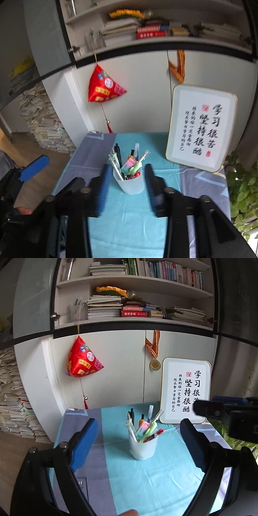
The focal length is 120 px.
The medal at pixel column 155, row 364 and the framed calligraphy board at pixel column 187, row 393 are 31.7 cm apart.
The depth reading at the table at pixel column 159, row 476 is 24.7 cm.
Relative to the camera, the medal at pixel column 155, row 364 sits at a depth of 67.5 cm.
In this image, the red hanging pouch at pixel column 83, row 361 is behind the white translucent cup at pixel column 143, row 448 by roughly 22.9 cm.
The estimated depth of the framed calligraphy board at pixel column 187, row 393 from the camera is 40.3 cm.
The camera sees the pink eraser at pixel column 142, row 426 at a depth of 29.2 cm.
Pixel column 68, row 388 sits 67.5 cm from the camera.
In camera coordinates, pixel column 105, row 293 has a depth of 55.9 cm.
